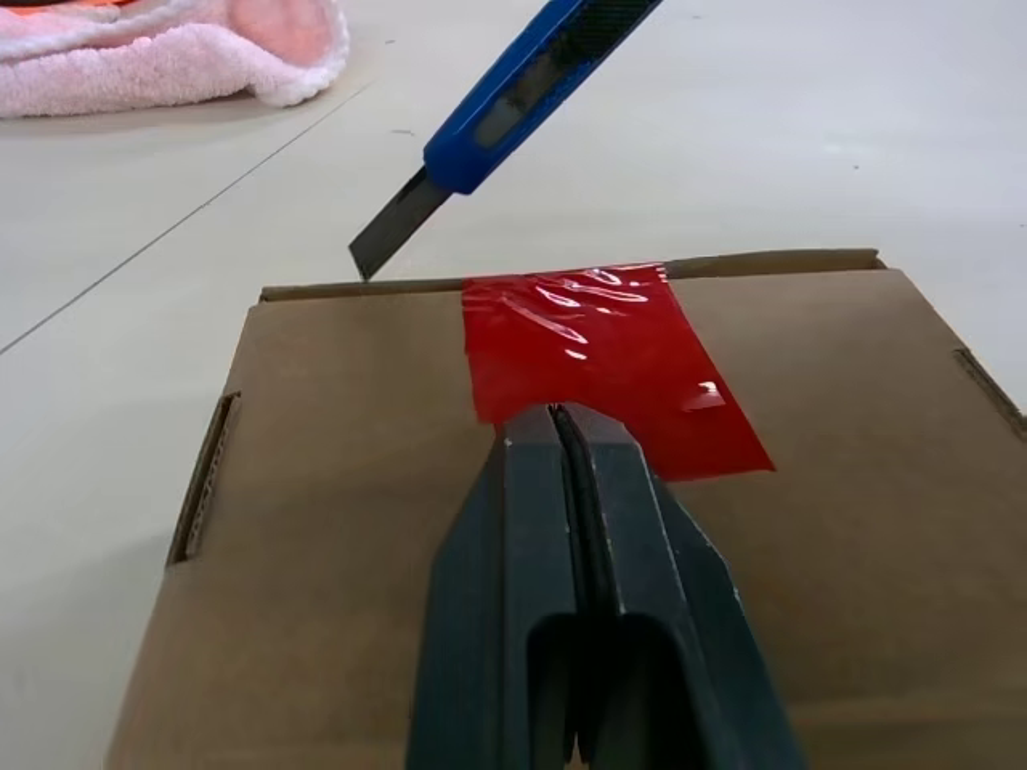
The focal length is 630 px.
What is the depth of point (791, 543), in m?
0.094
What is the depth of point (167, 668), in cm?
8.2
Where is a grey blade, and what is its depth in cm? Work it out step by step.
Position in the image: (422, 196)
Edge pixels: (357, 265), (433, 183)
Size in the image = sqrt((433 - 357)**2 + (265 - 183)**2) = 112 px
Real size ~ 2.7 cm
Depth = focal length * real size / size in the image = 630 * 2.7 / 112 = 15.2 cm
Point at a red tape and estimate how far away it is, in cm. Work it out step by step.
Position in the image: (604, 340)
Edge pixels: (474, 388), (714, 367)
Size in the image = sqrt((714 - 474)**2 + (388 - 367)**2) = 241 px
Real size ~ 4.6 cm
Depth = focal length * real size / size in the image = 630 * 4.6 / 241 = 12.0 cm
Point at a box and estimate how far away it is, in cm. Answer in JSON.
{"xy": [875, 554], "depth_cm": 9.2}
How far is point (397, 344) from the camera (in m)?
0.125
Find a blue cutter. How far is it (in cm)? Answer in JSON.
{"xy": [572, 32], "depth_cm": 10.7}
